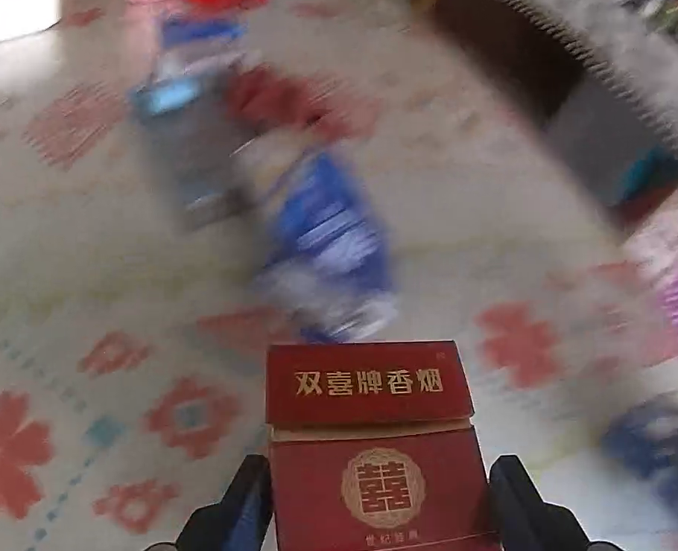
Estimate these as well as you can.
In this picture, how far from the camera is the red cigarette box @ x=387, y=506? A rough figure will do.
Its depth is about 0.10 meters.

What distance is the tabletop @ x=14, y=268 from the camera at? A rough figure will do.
0.18 meters from the camera.

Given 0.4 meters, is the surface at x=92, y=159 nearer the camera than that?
yes

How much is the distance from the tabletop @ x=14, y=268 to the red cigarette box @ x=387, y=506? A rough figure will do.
They're about 0.20 meters apart.

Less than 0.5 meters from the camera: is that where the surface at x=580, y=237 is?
yes

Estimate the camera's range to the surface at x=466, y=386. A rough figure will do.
The surface at x=466, y=386 sits about 0.12 meters away.

